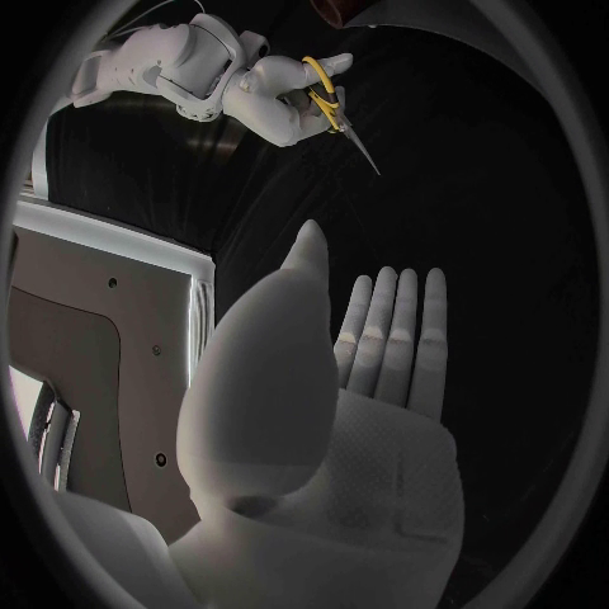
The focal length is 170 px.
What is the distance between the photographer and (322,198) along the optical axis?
1.998ft

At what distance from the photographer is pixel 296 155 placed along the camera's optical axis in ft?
2.546

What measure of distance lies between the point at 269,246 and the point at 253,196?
0.475m

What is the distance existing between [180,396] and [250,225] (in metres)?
1.058

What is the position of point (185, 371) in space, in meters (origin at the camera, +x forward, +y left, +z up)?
(1.024, 0.865, -0.379)

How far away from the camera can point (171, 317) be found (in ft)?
3.492

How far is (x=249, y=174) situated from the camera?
106.0 cm

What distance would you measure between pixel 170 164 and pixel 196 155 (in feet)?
0.618

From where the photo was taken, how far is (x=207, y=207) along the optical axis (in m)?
1.134

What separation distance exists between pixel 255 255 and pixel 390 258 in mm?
707

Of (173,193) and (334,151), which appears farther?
(173,193)

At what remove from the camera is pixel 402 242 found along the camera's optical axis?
395 millimetres

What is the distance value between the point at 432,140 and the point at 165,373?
5.435ft

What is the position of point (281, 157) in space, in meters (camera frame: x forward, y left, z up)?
(0.878, 0.153, 0.697)

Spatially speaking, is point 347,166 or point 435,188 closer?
point 435,188

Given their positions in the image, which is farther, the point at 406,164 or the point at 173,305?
the point at 173,305

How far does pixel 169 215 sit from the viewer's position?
104.0 centimetres

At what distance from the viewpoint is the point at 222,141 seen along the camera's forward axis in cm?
84.4

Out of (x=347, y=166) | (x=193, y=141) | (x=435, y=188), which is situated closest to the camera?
(x=435, y=188)

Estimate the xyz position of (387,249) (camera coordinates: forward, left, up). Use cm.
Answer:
(42.3, -21.5, 11.9)

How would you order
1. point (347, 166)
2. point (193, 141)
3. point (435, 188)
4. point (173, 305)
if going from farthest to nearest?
point (173, 305) → point (193, 141) → point (347, 166) → point (435, 188)

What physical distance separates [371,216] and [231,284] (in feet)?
3.064

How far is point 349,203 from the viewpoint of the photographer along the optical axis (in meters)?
0.523
